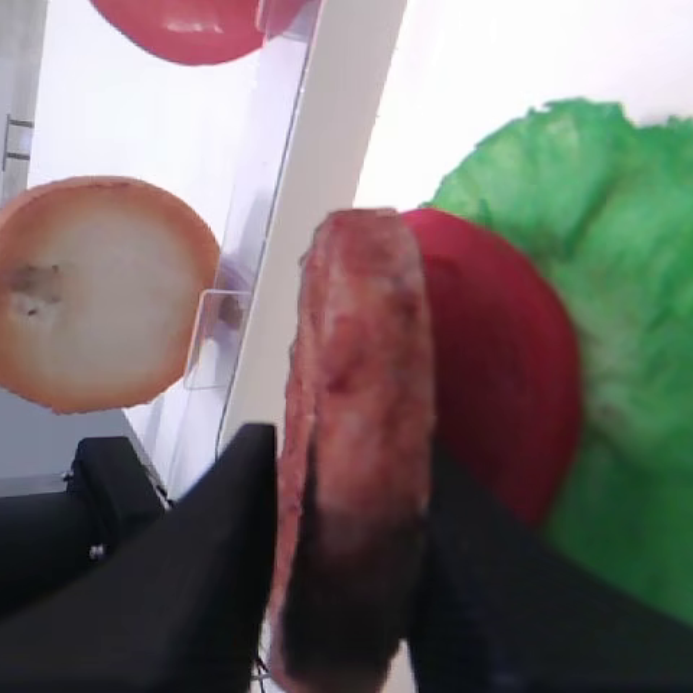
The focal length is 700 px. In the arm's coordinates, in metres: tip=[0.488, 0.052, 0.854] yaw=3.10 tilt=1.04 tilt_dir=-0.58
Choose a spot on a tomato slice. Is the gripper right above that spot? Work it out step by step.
Tomato slice: pixel (507, 352)
Where the gripper would land: (470, 457)
Offset right in the picture ≈ 0.009 m
Offset up in the picture ≈ 0.020 m
Picture right, in the arm's axes = (cos(yaw), sin(yaw)) = (cos(3.10), sin(3.10)) = (-0.999, 0.042)
Picture up, in the arm's axes = (-sin(yaw), cos(yaw)) = (-0.042, -0.999)
Move = offset right * picture right + offset up * picture up = 0.009 * (-0.999, 0.042) + 0.020 * (-0.042, -0.999) = (-0.010, -0.020) m
Goal = tip + move = (0.488, 0.052) + (-0.010, -0.020) = (0.478, 0.032) m
Distance to move = sqrt((-0.010)^2 + (-0.020)^2) = 0.022 m
Lined up (within 0.02 m)? 0.022 >= 0.02, so no
